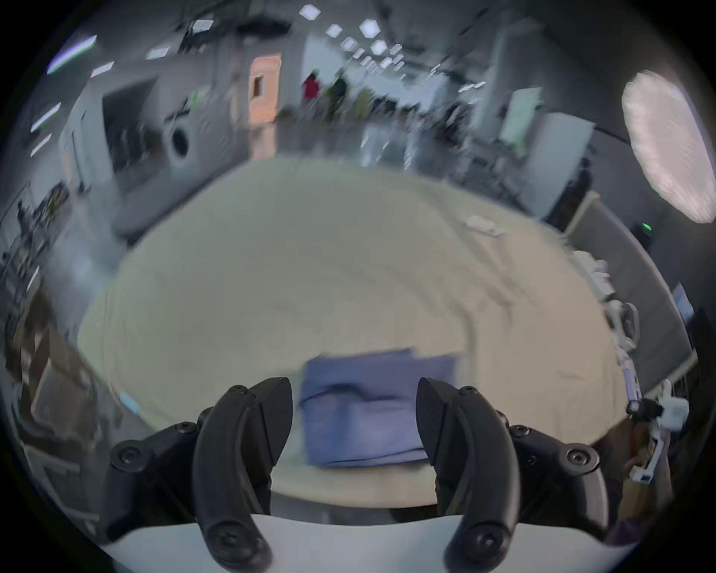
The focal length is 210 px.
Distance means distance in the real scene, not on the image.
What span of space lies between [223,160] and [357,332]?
2.644 metres

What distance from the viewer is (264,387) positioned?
92mm

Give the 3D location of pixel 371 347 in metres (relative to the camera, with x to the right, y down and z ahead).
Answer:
(0.022, 0.098, 0.338)

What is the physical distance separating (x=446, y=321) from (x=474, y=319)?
0.075 m

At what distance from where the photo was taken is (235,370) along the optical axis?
277mm

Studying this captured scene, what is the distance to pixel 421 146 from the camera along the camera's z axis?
4.014 meters

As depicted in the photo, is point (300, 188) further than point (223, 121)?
No

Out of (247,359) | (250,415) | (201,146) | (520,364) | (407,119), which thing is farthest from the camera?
(407,119)

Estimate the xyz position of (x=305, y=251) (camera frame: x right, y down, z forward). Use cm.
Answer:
(-12.1, -8.2, 47.0)

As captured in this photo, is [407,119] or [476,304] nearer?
[476,304]

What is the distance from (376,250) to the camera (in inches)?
19.73

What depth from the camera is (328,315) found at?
0.370 m

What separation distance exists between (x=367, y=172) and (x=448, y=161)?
145.57 inches

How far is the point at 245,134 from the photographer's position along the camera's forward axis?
12.418ft

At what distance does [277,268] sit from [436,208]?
0.598 meters

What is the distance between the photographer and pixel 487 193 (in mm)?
2547

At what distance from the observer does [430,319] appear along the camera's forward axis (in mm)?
390

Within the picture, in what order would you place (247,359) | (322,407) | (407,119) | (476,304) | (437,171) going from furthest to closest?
1. (407,119)
2. (437,171)
3. (476,304)
4. (247,359)
5. (322,407)

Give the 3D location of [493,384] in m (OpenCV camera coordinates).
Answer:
(0.247, 0.176, 0.309)

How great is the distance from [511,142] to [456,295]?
164.41 inches

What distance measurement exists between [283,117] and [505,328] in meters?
7.279

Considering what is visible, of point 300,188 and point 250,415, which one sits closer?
point 250,415

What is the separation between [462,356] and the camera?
1.127 feet
